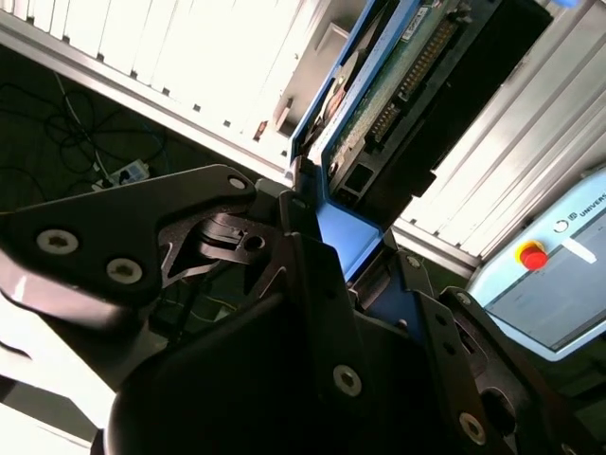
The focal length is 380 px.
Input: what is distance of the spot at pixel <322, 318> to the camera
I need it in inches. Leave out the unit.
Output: 3.1
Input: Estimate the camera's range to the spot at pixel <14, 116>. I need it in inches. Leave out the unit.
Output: 50.6
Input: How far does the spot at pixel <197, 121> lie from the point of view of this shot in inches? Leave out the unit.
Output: 18.0
